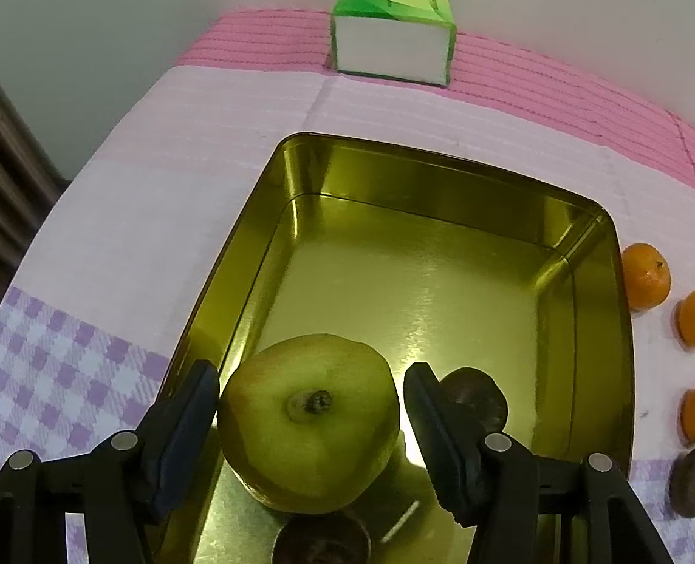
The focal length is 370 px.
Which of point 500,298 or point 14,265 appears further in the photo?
point 14,265

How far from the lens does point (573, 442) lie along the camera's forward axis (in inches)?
5.81

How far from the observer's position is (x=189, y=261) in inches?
7.55

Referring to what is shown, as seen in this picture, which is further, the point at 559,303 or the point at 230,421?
the point at 559,303

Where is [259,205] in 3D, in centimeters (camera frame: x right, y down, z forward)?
(-3.9, -3.4, 16.1)

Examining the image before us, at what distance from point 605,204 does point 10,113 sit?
42.58 inches

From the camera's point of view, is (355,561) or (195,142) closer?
(355,561)

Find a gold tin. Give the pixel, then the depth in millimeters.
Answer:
(430,169), 174 millimeters

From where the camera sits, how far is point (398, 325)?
0.179m

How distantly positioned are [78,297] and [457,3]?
429mm

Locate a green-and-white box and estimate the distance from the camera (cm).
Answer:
(393, 27), 23.3 cm

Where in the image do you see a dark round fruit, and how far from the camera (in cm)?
[322,558], 11.0 cm

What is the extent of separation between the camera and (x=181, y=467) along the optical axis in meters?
0.076

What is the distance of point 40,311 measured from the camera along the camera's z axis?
6.75 inches

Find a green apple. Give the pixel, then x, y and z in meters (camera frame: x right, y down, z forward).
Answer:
(308, 421), at (-0.010, 0.037, 0.095)

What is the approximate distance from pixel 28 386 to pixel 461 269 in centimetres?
25.5

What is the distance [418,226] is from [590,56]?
13.24 inches

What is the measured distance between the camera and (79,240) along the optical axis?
0.644ft

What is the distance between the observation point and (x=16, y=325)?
0.543 feet

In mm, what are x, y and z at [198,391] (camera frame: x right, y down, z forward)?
(-40, 30, 93)

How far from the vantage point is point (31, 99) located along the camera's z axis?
51.8 centimetres
